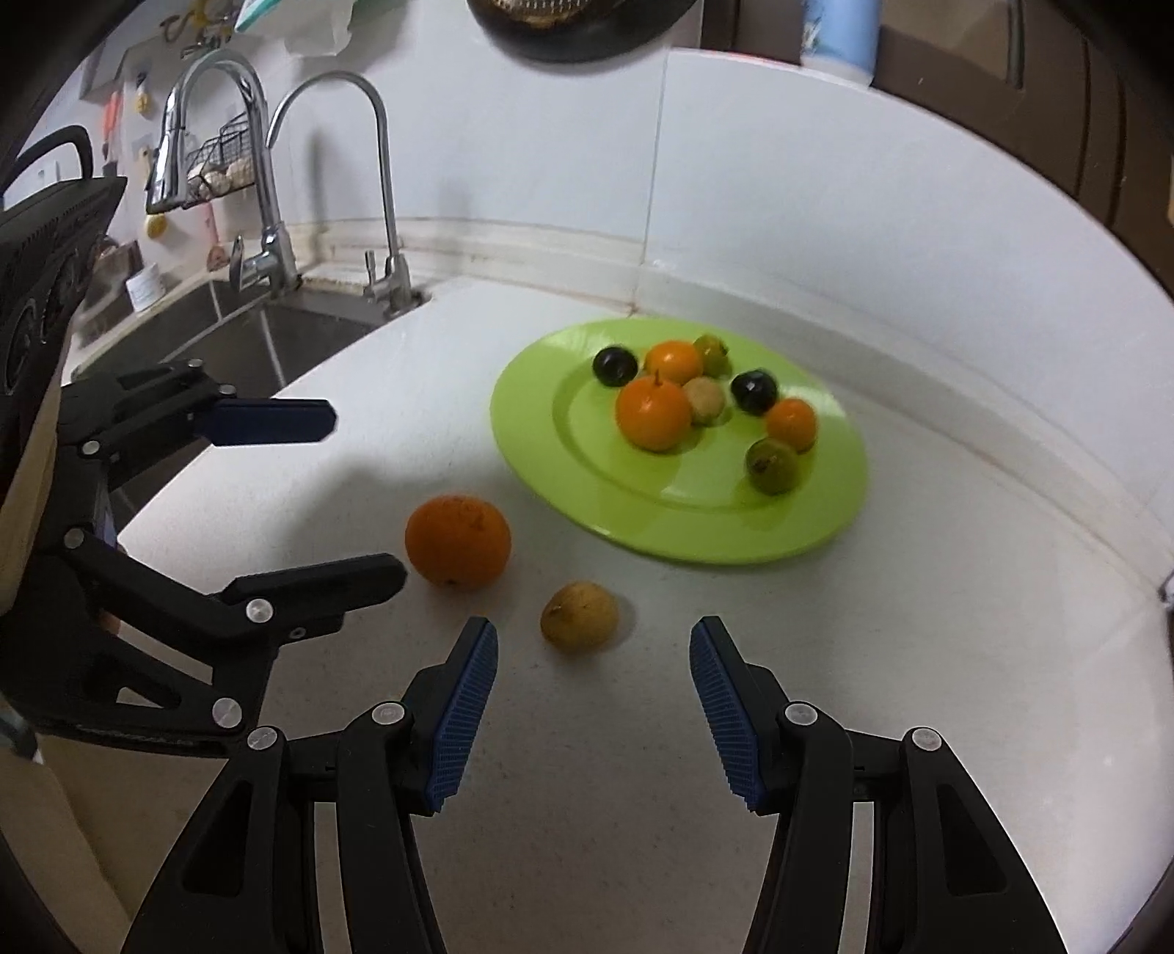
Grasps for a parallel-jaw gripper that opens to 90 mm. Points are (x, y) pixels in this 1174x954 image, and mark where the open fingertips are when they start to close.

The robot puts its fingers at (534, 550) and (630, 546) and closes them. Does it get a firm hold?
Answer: No

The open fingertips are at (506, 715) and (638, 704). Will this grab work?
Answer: No

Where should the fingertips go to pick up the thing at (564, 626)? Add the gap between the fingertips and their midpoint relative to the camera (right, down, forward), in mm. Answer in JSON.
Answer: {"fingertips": [[572, 563], [586, 704]], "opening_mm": 61, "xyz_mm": [-6, 47, 167]}

